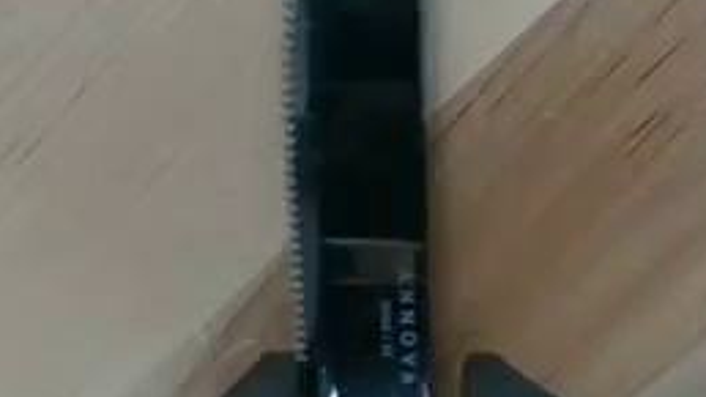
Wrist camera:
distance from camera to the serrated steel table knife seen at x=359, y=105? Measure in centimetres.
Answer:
approximately 8.0 centimetres
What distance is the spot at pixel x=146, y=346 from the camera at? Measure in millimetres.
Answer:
approximately 88 millimetres
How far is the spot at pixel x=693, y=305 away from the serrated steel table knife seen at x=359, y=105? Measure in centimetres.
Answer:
approximately 4.0 centimetres
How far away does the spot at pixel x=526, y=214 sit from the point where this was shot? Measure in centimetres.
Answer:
approximately 8.4 centimetres
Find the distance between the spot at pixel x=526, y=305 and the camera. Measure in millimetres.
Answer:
approximately 87 millimetres
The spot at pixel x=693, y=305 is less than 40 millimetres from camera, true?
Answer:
nope
